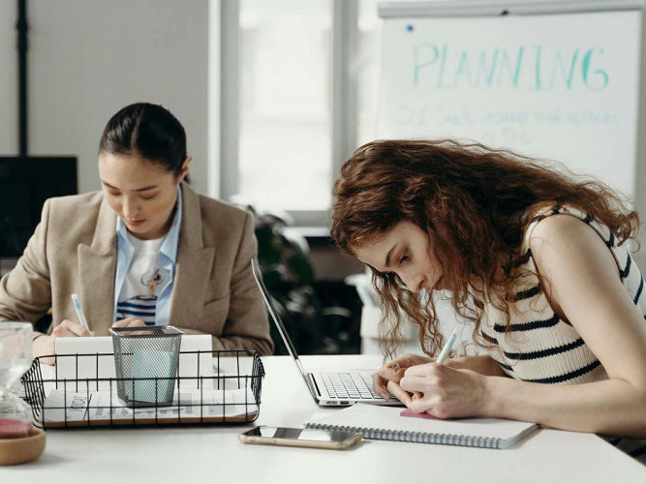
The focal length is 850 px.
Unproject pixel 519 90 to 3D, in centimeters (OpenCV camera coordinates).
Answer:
(70, -54, 303)

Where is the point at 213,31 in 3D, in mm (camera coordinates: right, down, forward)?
(-487, -937, 3785)

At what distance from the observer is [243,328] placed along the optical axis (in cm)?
209

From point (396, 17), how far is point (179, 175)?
1345mm

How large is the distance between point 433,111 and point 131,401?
2.08 m

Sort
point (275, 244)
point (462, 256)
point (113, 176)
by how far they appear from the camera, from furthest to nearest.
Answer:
1. point (275, 244)
2. point (113, 176)
3. point (462, 256)

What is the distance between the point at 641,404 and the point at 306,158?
10.1 feet

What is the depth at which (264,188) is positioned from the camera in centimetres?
413

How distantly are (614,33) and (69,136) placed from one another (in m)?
2.19

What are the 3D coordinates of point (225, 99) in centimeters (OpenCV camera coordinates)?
(-47, -68, 407)

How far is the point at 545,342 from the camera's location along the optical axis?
51.6 inches

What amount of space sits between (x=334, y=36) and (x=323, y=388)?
9.67ft

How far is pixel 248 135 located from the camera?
412cm

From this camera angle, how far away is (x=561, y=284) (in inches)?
48.3

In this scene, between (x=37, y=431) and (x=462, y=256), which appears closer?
(x=37, y=431)

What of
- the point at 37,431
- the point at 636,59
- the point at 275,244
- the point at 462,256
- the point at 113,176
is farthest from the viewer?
the point at 275,244

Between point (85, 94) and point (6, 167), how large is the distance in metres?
0.86

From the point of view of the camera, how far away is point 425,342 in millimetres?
1648

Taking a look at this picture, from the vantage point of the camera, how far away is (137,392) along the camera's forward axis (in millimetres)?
1222

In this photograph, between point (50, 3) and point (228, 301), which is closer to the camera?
point (228, 301)

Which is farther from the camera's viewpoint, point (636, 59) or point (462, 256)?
point (636, 59)

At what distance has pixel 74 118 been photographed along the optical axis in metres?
3.57

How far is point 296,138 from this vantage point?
414 cm
